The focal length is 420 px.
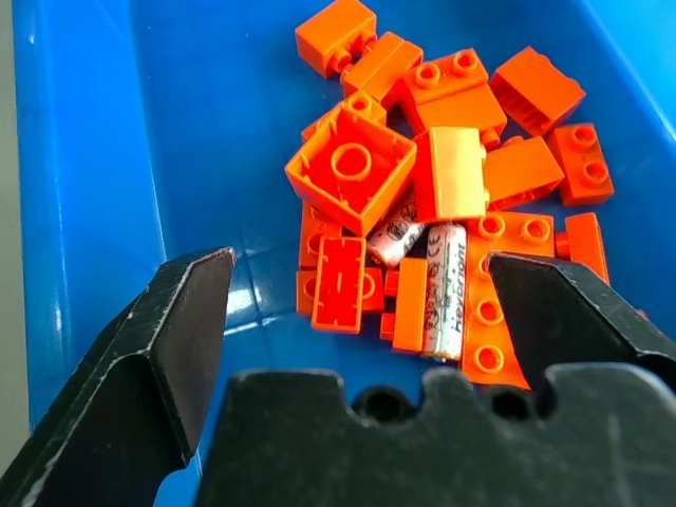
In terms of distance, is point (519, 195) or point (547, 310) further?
point (519, 195)

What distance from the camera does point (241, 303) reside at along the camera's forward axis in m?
0.15

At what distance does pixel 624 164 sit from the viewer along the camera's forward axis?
157 mm

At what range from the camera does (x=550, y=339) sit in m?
0.08

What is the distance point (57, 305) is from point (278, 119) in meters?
0.12

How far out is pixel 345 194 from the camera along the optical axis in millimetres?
134

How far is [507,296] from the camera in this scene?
0.316ft

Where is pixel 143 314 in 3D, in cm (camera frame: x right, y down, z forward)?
(-3.0, 1.0, 6.5)

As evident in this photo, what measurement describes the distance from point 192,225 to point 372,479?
0.14 metres

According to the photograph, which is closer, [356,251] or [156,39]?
[356,251]

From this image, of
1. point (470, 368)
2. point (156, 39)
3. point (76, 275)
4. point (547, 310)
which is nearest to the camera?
point (547, 310)

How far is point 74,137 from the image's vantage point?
0.402ft

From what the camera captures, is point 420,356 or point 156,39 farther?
point 156,39

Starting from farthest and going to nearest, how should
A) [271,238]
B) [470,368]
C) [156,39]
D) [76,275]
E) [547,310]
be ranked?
[156,39] > [271,238] > [470,368] > [76,275] > [547,310]

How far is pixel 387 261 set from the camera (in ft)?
0.47

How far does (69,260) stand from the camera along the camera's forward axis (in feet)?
0.33

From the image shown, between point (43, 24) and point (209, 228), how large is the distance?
0.08m

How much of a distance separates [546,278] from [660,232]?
0.344 feet

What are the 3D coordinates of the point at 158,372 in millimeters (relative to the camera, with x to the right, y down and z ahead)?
(-25, 18, 60)

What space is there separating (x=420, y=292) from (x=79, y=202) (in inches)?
4.16

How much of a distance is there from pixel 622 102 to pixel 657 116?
0.044 ft

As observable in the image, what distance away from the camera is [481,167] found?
0.14 meters

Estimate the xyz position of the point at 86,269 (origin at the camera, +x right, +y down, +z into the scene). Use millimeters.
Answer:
(-64, 5, 107)
